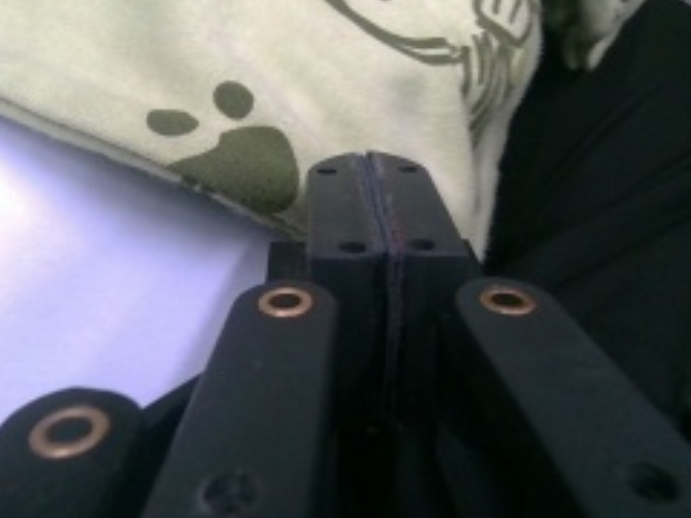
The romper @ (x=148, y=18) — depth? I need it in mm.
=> 114 millimetres or so.
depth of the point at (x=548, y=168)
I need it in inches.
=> It's 8.6 inches away.
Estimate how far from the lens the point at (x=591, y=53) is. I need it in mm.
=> Roughly 232 millimetres from the viewpoint.
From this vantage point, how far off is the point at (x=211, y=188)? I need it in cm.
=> Somewhere near 10.0 centimetres.
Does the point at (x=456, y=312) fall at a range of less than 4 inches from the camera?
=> Yes
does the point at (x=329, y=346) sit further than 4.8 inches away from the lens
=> No
